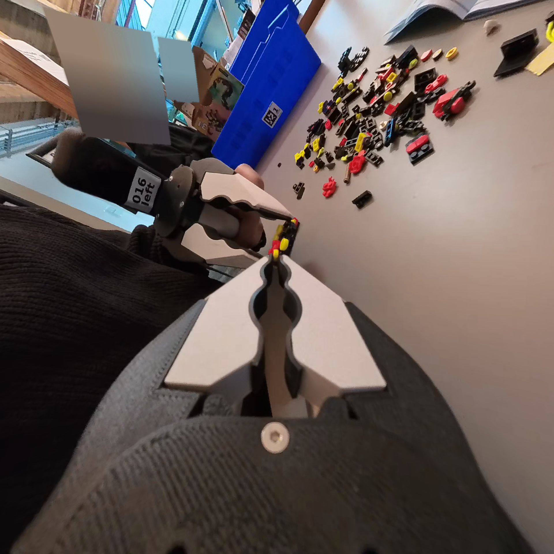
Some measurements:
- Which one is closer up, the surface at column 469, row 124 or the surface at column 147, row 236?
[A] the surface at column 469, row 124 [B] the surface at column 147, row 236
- A
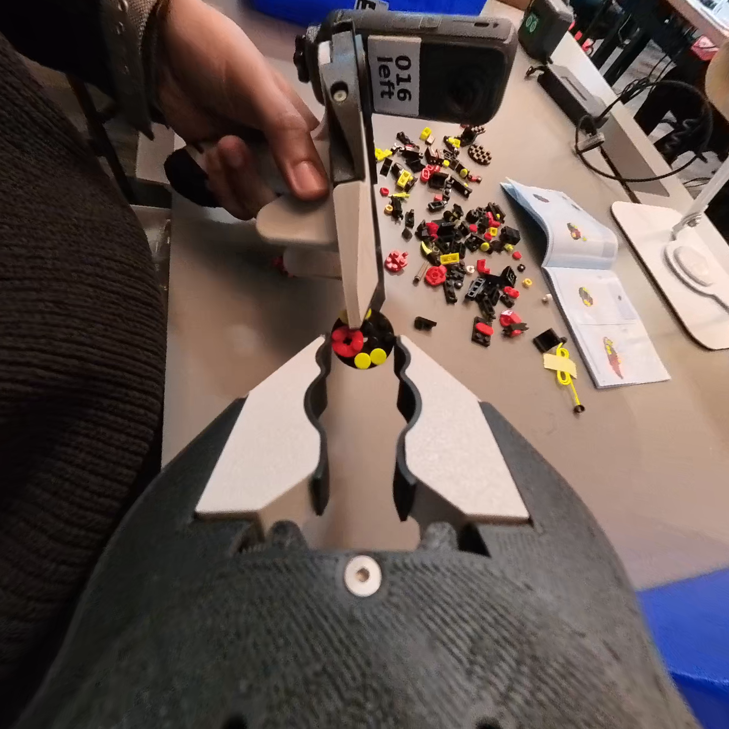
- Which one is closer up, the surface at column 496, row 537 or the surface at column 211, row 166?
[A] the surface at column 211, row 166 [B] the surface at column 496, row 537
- B
